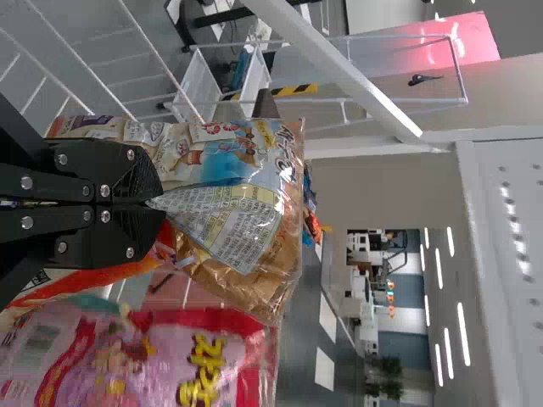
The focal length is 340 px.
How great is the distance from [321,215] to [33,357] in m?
2.12

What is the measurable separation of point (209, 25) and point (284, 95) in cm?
75.4

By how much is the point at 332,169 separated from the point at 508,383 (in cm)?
171.7

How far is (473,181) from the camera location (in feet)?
0.92

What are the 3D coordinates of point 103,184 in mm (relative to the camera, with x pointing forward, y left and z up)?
(125, 65, 6)

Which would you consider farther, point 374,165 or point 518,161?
point 374,165

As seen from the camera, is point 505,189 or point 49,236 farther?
point 505,189

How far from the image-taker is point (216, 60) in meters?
2.50

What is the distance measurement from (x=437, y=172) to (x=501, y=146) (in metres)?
1.61

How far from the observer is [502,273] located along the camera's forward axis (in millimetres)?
240

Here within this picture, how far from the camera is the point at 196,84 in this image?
210.0cm

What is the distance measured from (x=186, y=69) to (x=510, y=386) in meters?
2.26

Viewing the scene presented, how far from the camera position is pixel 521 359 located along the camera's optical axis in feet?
0.70

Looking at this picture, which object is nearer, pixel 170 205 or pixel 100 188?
pixel 100 188

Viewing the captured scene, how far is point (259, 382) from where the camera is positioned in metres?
0.24

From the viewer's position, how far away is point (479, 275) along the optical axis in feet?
0.80

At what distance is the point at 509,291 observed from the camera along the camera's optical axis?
234mm

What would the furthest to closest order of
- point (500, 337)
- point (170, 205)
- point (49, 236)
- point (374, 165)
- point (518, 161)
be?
point (374, 165) > point (518, 161) > point (500, 337) > point (170, 205) > point (49, 236)

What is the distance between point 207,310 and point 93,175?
0.572ft

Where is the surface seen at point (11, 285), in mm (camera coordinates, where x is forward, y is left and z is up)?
(96, 77, -24)

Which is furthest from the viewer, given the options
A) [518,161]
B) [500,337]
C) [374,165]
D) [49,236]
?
[374,165]

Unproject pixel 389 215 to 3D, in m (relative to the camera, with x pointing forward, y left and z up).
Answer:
(2.127, -0.729, -0.091)

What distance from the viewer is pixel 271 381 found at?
0.803 feet
